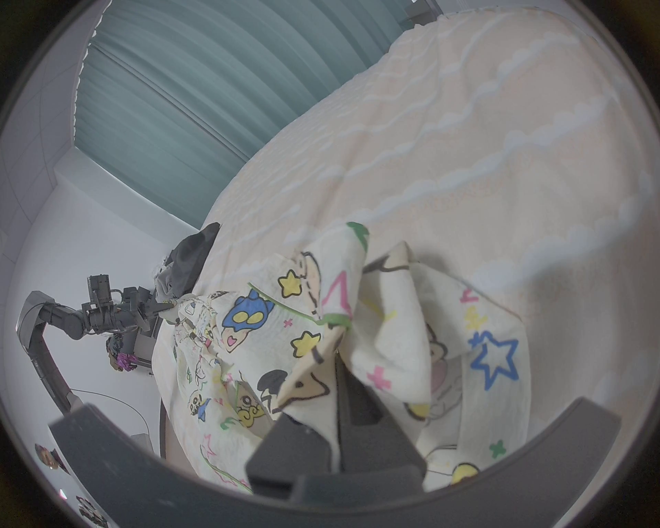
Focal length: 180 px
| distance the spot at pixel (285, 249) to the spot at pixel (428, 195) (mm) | 148 |
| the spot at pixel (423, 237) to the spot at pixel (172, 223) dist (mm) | 3003 |
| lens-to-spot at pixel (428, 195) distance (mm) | 116 |
